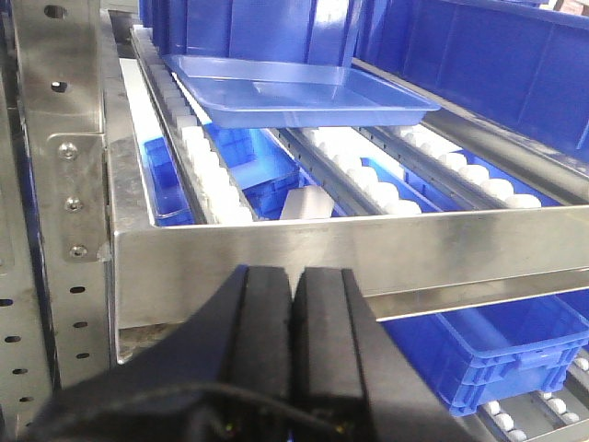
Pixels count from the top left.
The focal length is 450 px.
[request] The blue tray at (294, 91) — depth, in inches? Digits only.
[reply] 23.3
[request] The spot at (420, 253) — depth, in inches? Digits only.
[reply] 13.6
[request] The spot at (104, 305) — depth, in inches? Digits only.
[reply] 16.3
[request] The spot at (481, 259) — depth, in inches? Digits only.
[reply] 14.8
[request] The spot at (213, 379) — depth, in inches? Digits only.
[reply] 2.7
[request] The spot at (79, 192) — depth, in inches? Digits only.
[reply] 13.6
